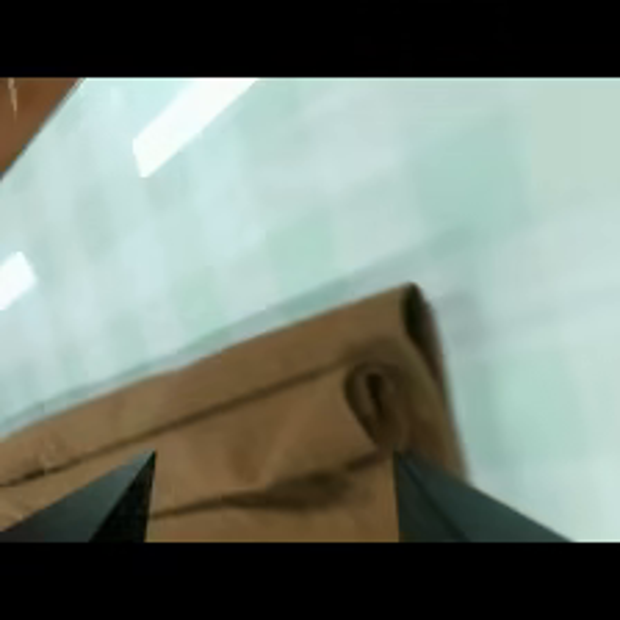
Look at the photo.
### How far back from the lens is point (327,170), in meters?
0.248 m

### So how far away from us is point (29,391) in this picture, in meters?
0.503 m

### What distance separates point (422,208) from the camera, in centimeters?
22.2 cm

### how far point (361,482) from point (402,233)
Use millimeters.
105 mm

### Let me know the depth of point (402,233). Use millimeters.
230 mm

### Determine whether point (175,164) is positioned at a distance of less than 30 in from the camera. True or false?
true

